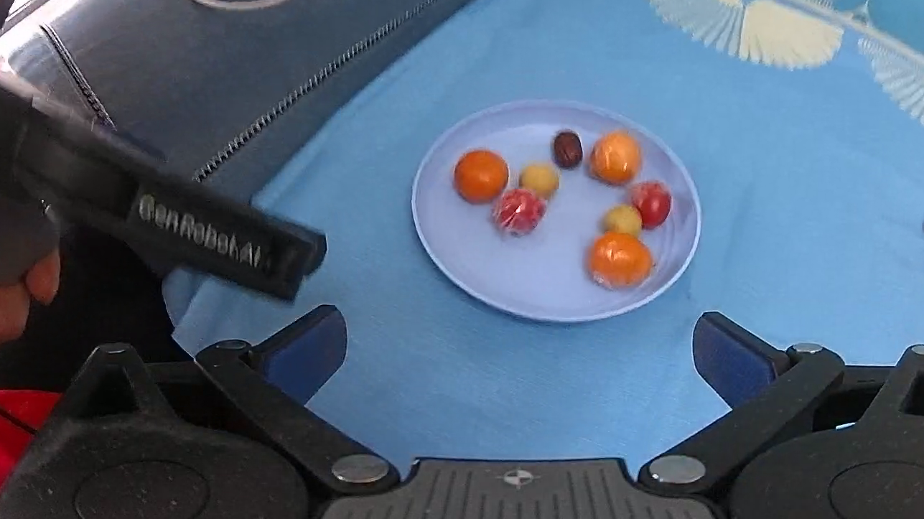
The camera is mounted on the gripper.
Held at the same distance in front of a wrist camera, which would block more of the view, the plate at x=534, y=278 or the tangerine at x=479, y=174?
the plate

If told to leave out the narrower object, which of the plate at x=534, y=278 or the tangerine at x=479, y=174 would you keep?
the plate

